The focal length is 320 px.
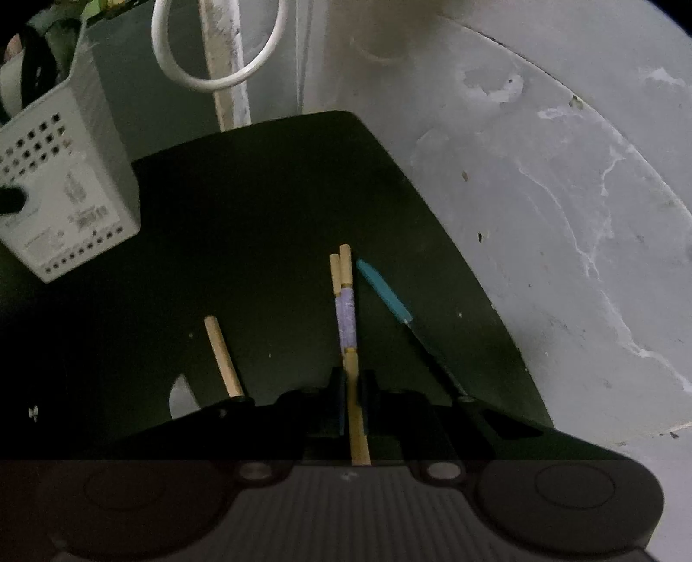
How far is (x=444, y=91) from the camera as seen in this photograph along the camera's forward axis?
0.171 metres

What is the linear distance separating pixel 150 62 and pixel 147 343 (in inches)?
26.46

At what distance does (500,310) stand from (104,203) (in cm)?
27.6

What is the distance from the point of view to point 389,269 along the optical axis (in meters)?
0.208

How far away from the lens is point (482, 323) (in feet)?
0.640

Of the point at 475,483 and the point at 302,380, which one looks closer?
the point at 475,483

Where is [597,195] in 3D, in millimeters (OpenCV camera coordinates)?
(108, -48, 105)

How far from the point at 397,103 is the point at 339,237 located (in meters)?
0.130

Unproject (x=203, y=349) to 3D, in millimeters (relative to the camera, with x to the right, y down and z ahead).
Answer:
(-86, 27, 172)

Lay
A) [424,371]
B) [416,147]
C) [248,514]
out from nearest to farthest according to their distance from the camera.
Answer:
[248,514] → [424,371] → [416,147]

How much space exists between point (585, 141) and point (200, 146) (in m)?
0.305

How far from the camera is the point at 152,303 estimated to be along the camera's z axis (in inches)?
7.18

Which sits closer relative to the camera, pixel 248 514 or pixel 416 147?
pixel 248 514

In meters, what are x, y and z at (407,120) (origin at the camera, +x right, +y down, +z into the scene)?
(0.045, -0.146, 0.225)

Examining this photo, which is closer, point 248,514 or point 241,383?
point 248,514

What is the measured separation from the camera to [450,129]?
0.184m

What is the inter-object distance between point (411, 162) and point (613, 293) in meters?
0.187

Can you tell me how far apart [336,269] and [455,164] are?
10.7 cm

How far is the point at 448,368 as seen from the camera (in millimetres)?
179

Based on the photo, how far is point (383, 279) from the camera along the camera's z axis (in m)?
0.202

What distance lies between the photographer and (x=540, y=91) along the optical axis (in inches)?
4.29

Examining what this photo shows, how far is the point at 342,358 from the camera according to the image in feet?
0.580

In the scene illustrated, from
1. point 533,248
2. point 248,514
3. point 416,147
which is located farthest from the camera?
point 416,147
